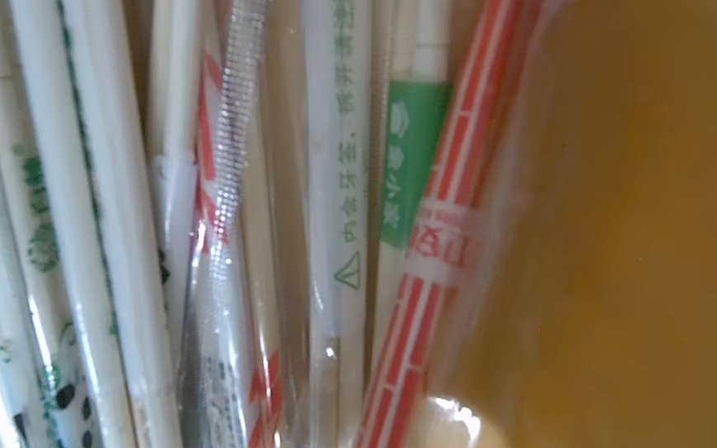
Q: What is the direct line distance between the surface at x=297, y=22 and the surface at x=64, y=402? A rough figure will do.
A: 3 inches.
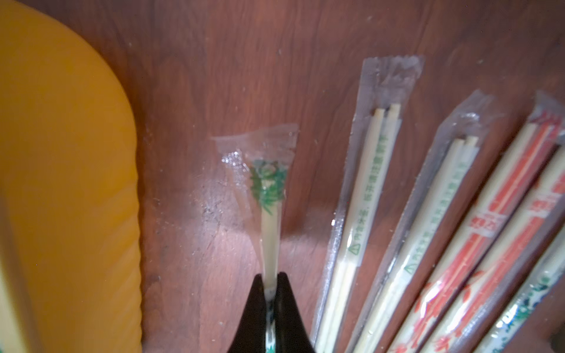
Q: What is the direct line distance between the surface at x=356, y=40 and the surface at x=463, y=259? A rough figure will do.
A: 5 inches.
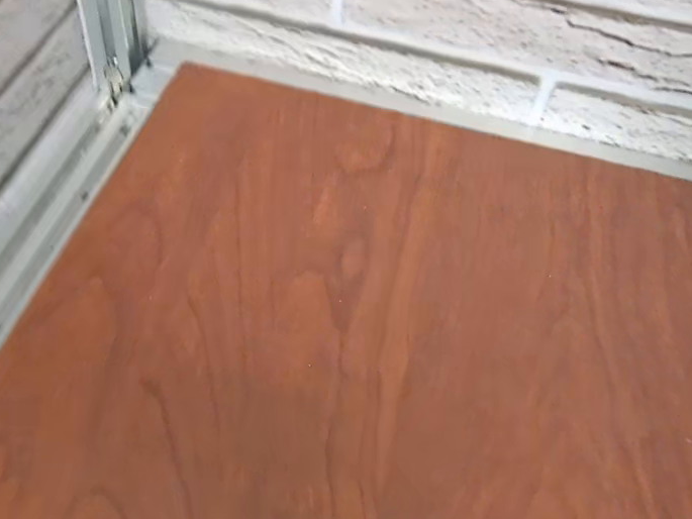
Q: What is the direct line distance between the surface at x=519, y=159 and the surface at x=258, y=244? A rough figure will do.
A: 7 inches.
